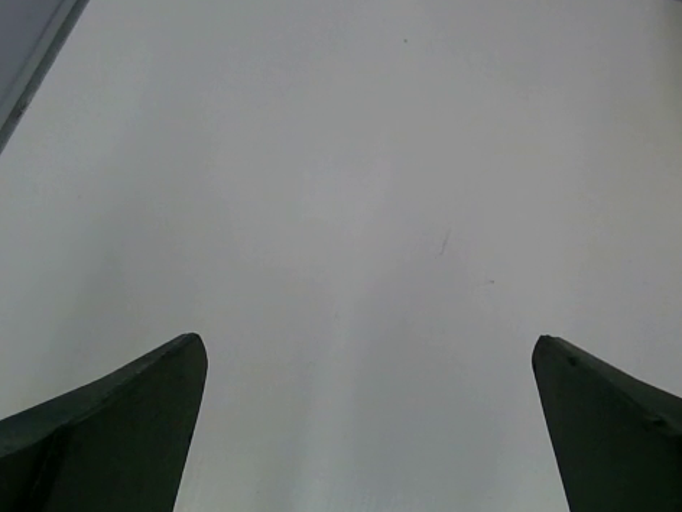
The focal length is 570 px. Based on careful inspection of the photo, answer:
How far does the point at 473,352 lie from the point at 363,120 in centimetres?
21.3

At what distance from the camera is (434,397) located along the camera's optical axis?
394 millimetres

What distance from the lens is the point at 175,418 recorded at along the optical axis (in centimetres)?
12.7

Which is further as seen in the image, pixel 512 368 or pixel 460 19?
pixel 460 19

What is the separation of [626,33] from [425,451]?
48.3cm

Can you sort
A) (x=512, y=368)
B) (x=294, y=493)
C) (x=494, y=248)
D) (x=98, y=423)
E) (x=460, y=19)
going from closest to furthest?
(x=98, y=423) < (x=294, y=493) < (x=512, y=368) < (x=494, y=248) < (x=460, y=19)

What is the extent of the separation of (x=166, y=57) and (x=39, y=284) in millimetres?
211

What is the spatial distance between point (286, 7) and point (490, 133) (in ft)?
0.707

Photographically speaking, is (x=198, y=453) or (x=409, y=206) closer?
(x=198, y=453)

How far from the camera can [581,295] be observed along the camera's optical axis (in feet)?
1.459

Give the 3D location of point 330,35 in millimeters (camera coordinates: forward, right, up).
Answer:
(512, -9, 197)

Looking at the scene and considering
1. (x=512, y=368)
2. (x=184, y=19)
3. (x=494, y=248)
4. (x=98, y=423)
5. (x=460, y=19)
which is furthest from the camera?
(x=460, y=19)

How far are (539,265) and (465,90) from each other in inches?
6.94

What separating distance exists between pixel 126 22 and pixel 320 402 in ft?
1.152

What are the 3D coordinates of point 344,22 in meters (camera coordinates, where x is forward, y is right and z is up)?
(0.521, 0.004, 0.213)

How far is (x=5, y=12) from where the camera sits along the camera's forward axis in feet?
1.520

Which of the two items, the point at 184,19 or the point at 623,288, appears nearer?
the point at 623,288

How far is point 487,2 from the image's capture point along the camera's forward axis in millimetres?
562

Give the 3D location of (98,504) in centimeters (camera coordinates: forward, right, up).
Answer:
(9.3, -4.0, -4.1)

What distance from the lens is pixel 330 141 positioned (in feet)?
1.533

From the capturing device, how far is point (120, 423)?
10.1 cm

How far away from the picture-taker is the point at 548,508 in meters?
0.375

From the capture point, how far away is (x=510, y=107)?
1.677 ft
